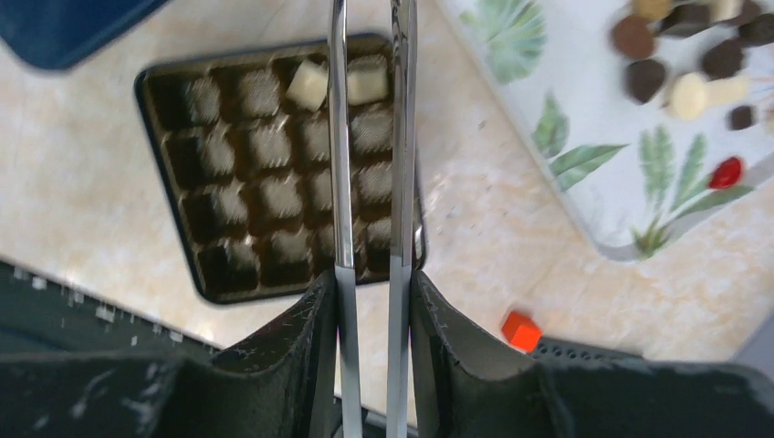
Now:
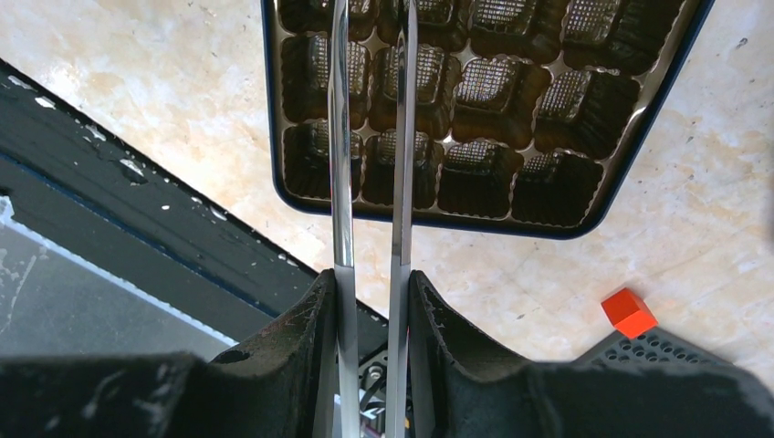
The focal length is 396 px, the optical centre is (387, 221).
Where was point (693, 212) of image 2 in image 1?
[523, 237]
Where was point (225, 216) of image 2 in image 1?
[182, 335]
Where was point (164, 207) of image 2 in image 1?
[134, 340]
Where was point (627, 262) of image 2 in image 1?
[500, 289]
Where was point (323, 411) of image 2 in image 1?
on the gripper
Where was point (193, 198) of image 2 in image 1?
[155, 327]
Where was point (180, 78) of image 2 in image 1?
[133, 241]
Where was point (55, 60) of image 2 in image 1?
[48, 251]
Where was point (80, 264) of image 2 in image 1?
hidden
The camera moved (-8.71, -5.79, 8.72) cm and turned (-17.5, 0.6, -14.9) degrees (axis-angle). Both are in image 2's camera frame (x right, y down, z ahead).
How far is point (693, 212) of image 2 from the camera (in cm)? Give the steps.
Same point in image 1: (523, 237)
Lens distortion: small
Corrected for the turn = (523, 237) rotated by (17.5, -0.6, 14.9) degrees = (528, 150)
Parallax in x = 528 - 693 = -165 px
Pixels from centre = 528 - 387 = 141 px
Depth = (focal length * move right - pixels from centre * move ahead) / parallax = (396 * (-8.71) - 141 * 8.72) / (-165) = (-3449.16 - 1229.52) / (-165) = -4678.68 / (-165) = 28.4 cm
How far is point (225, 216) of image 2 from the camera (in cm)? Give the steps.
Same point in image 1: (182, 335)
Lens distortion: small
Corrected for the turn = (182, 335) rotated by (17.5, -0.6, 14.9) degrees = (174, 157)
Parallax in y = 157 - 216 = -59 px
Pixels from centre = 157 - 221 = -64 px
Depth = (focal length * move down - pixels from centre * move ahead) / parallax = (396 * (-5.79) - (-64) * 8.72) / (-59) = (-2292.84 - (-558.08)) / (-59) = -1734.76 / (-59) = 29.4 cm
